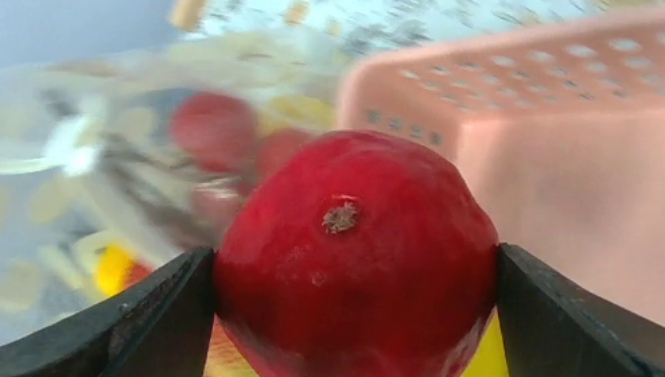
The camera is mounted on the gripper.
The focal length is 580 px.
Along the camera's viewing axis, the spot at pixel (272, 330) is 125 millimeters out.
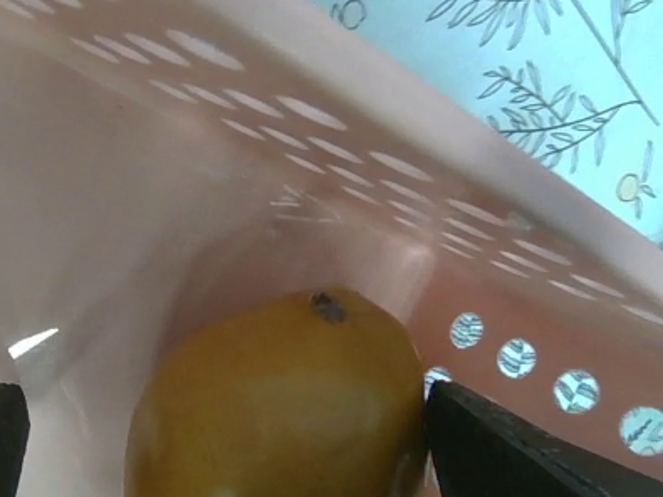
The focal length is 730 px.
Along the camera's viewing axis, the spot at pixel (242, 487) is 119 millimeters out.
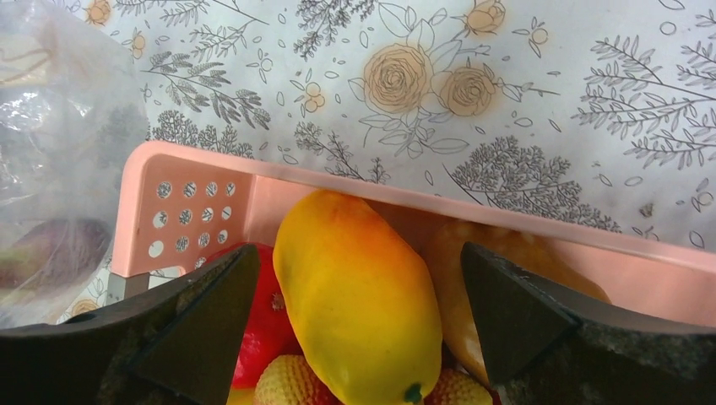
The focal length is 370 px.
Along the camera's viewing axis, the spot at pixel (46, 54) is 285 millimeters out.
